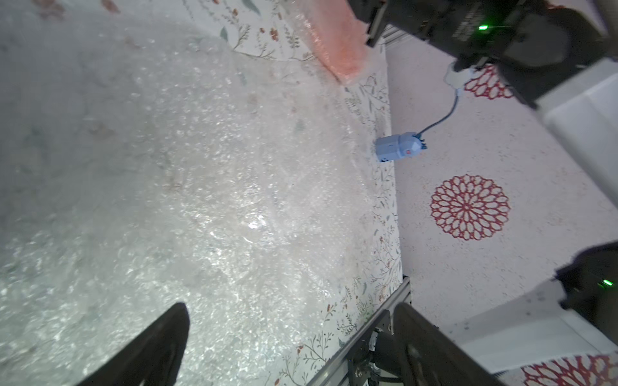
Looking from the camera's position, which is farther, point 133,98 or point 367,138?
point 367,138

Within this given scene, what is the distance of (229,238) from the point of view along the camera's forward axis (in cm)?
22.9

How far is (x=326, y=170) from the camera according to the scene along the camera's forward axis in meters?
0.368

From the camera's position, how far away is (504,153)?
1.790ft

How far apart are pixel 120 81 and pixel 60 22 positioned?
0.142ft

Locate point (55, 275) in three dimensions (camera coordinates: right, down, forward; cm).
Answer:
(-15.5, 5.1, 13.8)

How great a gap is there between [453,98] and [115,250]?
802 millimetres

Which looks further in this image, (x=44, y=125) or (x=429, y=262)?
(x=429, y=262)

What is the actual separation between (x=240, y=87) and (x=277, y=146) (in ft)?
0.259

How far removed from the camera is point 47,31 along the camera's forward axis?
0.144 metres

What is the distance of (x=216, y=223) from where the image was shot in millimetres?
220

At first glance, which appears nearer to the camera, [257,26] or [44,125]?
[44,125]

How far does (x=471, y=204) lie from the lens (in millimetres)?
590

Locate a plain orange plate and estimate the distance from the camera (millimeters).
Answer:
(338,50), 380 millimeters

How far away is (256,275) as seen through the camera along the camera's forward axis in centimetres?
25.0

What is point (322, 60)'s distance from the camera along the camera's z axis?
1.210 feet

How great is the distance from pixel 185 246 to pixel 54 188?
0.307ft

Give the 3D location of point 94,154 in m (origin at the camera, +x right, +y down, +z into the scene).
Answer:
(-0.147, -0.025, 0.157)
